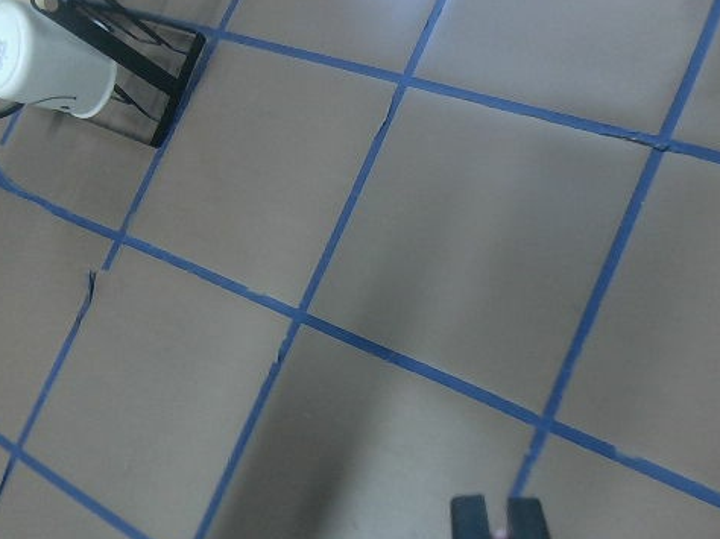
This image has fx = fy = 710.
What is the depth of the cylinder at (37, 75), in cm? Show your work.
Actual size: about 7.5 cm
Edges: (24, 102), (61, 28)
Size in pixels = sqrt((61 - 24)^2 + (102 - 28)^2) = 83 px
Distance from the camera = focal length * actual size / size in pixels = 710 * 7.5 / 83 = 64.2 cm
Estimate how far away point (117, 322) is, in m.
0.706
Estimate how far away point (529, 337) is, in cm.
55.7
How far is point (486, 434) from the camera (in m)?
0.549
